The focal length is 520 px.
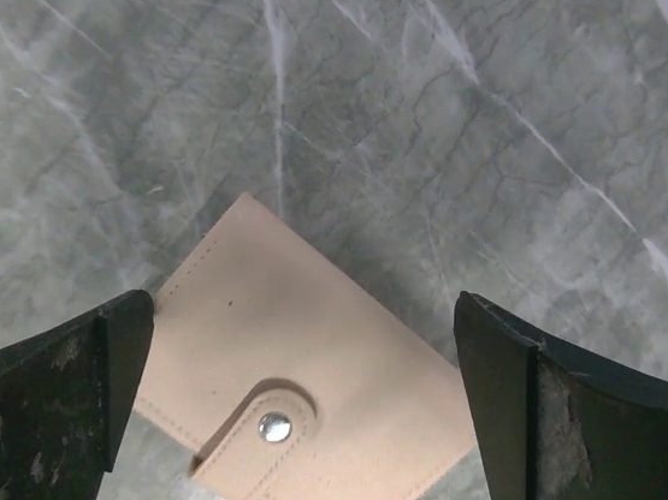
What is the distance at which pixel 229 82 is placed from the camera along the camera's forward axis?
15.2cm

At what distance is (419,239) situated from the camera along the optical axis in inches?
6.63

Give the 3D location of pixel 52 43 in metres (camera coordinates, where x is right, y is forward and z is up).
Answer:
(-0.080, 0.145, 0.059)

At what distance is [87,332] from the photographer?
0.111 metres

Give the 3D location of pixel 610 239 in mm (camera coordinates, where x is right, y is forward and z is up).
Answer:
(92, 175, 3)

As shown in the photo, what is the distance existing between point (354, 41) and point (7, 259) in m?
0.125

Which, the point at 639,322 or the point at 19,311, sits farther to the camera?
the point at 639,322

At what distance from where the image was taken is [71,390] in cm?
10.2

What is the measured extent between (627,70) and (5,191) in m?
0.194

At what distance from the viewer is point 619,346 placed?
18.4 centimetres

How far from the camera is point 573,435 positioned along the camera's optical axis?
80 mm

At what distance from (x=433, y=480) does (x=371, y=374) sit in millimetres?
42

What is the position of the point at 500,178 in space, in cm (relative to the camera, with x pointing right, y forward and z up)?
(5.2, 16.6, 2.3)

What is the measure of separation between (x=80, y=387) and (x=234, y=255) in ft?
0.178

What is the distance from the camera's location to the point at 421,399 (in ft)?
0.525

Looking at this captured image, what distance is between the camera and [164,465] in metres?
0.179

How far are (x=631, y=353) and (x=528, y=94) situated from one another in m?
0.099

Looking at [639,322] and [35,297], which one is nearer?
[35,297]

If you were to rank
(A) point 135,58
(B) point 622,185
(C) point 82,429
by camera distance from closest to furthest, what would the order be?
(C) point 82,429 < (A) point 135,58 < (B) point 622,185

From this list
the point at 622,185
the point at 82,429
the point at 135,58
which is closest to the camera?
the point at 82,429

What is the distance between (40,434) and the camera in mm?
90

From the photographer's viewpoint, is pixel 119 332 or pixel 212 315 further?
pixel 212 315
